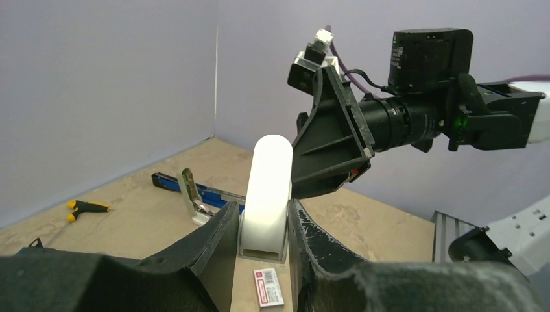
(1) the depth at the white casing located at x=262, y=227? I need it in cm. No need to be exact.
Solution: 14 cm.
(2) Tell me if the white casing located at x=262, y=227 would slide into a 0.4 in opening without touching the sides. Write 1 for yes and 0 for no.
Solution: 0
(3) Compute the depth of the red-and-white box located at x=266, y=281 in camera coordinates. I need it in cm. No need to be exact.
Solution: 46 cm.
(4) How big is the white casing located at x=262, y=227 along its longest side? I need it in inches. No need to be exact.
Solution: 3 in.
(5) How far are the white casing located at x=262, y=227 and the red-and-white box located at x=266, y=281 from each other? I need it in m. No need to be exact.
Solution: 0.36 m.
